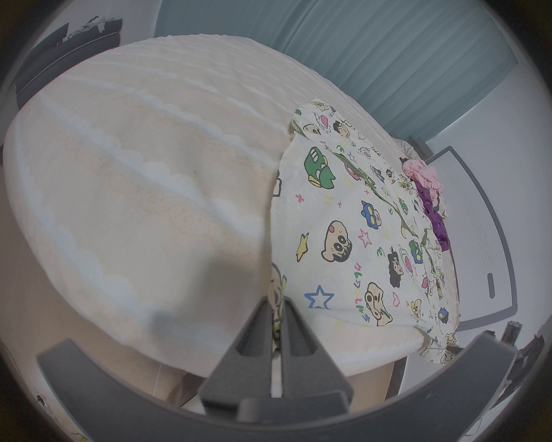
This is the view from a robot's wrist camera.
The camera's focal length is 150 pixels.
how far away is the surface at (350, 232) from the camera in this shot
A) 6 in
B) 9 in
C) 14 in
=> A) 6 in
how far away is the surface at (316, 90) from the camera in this shot
A) 5 in
B) 9 in
C) 16 in
=> C) 16 in
how far away is the surface at (201, 120) from the camera in this shot
A) 5 in
B) 10 in
C) 2 in
D) 21 in
=> A) 5 in
how far away is the surface at (203, 227) from the camera in this shot
No need to be exact.
=> 4 in.
how far away is the surface at (260, 277) from the camera in this shot
A) 4 in
B) 2 in
=> A) 4 in
how far away is the surface at (182, 188) from the camera in this shot
A) 4 in
B) 8 in
C) 2 in
D) 16 in
=> A) 4 in
Depth of the surface at (362, 303) from the viewer?
A) 2 in
B) 9 in
C) 5 in
=> C) 5 in
If you measured straight from the surface at (203, 227) to the surface at (350, 232) with a ruler, what would you get?
A) 3 in
B) 2 in
C) 5 in
D) 4 in
=> C) 5 in
